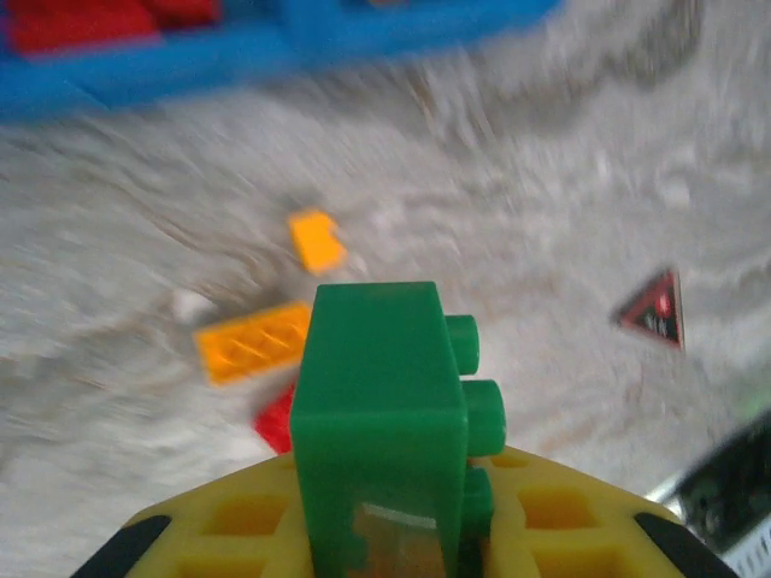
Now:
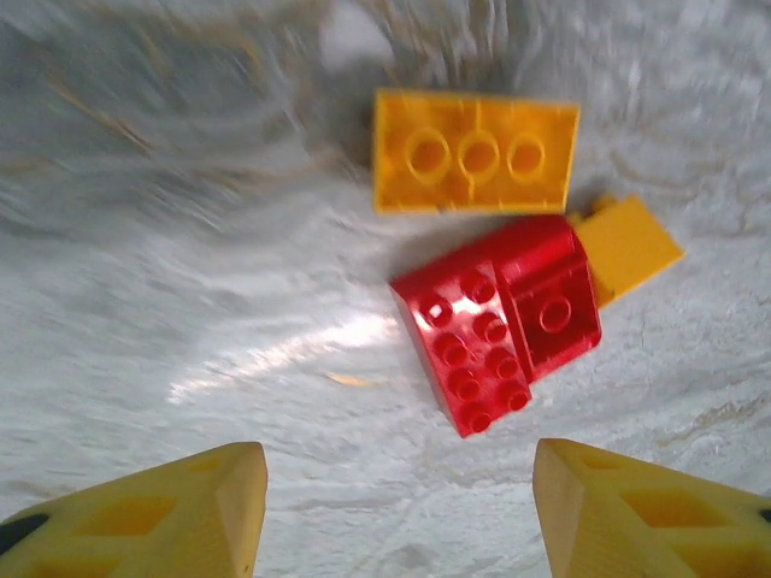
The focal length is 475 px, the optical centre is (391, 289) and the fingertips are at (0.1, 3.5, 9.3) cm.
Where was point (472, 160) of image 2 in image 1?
[263, 346]
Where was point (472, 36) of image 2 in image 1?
[255, 282]
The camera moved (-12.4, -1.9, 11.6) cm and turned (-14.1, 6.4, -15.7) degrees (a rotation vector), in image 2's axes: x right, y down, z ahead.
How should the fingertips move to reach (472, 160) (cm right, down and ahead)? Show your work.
Same point in image 1: (263, 346)
Lens distortion: small
Without the rotation = (263, 346) rotated by (14.1, -6.4, 15.7) degrees = (208, 183)
Disparity in x = 208 - 472 = -264 px
Pixels from centre = 208 - 391 = -183 px
Depth = (focal length × move right - pixels from centre × move ahead) / disparity = (475 × (-12.4) - (-183) × 11.6) / (-264) = (-5890 - (-2122.8)) / (-264) = -3767.2 / (-264) = 14.3 cm
Right of the camera = (x - centre x) × depth / focal length = (472 - 391) × 14.3 / 475 = 2.4 cm
Down from the camera = (y - centre y) × depth / focal length = (160 - 289) × 14.3 / 475 = -3.9 cm
From the fingertips = (right, down, depth) - fingertips = (2.4, -3.9, 14.3) - (0.1, 3.5, 9.3) = (2.3, -7.4, 5.0) cm
Would closing now pinch that exact spot? no
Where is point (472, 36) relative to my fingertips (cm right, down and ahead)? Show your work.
Same point in image 1: (255, 282)
Lens distortion: small
Without the rotation = (255, 282) rotated by (14.1, -6.4, 15.7) degrees = (213, 113)
Disparity in x = 213 - 472 = -259 px
Pixels from centre = 213 - 391 = -178 px
Depth = (focal length × move right - pixels from centre × move ahead) / disparity = (475 × (-12.4) - (-178) × 11.6) / (-259) = (-5890 - (-2064.8)) / (-259) = -3825.2 / (-259) = 14.8 cm
Right of the camera = (x - centre x) × depth / focal length = (472 - 391) × 14.8 / 475 = 2.5 cm
Down from the camera = (y - centre y) × depth / focal length = (36 - 289) × 14.8 / 475 = -7.9 cm
From the fingertips = (right, down, depth) - fingertips = (2.5, -7.9, 14.8) - (0.1, 3.5, 9.3) = (2.4, -11.4, 5.5) cm
Would closing now pinch that exact spot? no
